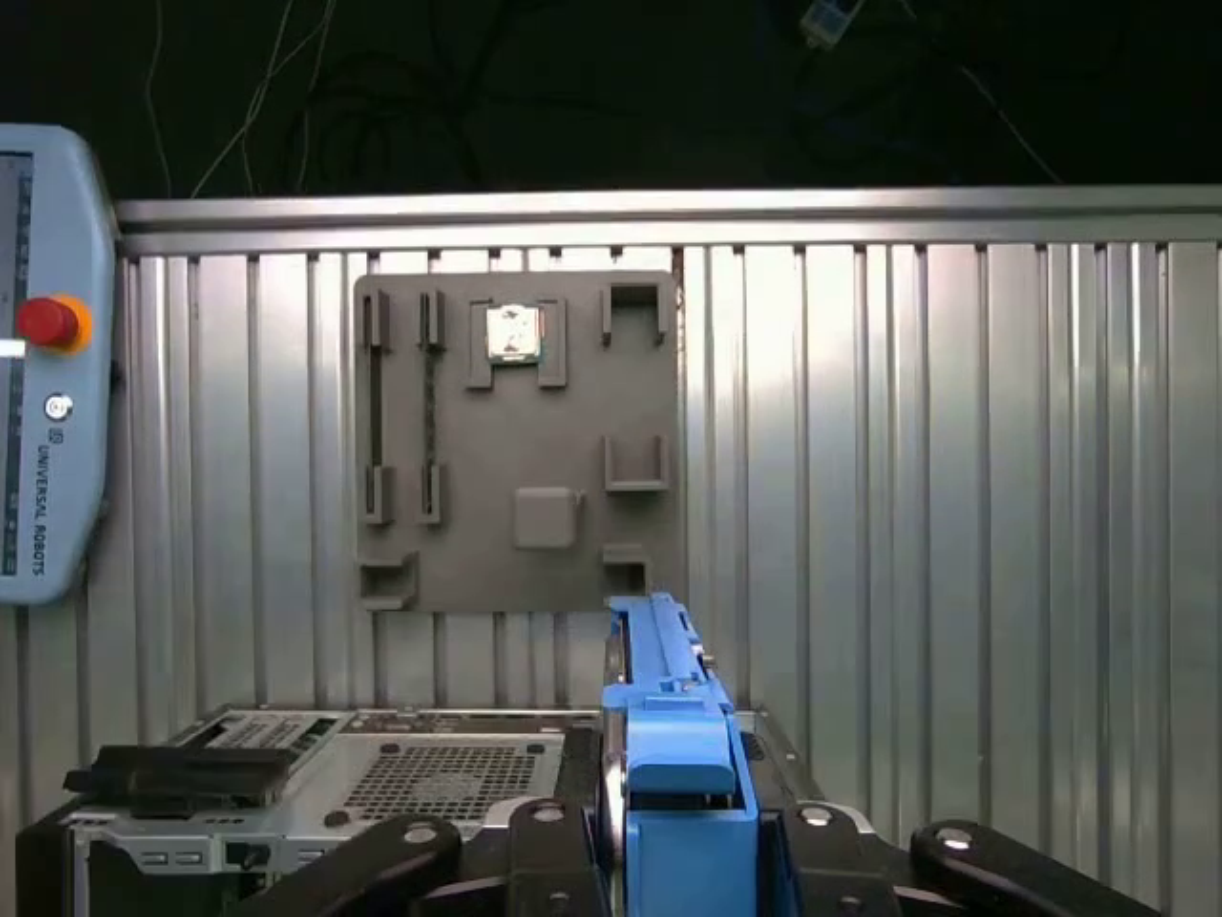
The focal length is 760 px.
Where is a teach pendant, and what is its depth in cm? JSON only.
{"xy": [48, 365], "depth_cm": 45.8}
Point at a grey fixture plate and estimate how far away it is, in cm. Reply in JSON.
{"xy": [518, 440], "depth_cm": 48.5}
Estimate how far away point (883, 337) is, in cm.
49.2
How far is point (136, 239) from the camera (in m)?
0.49
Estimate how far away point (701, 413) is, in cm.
49.4
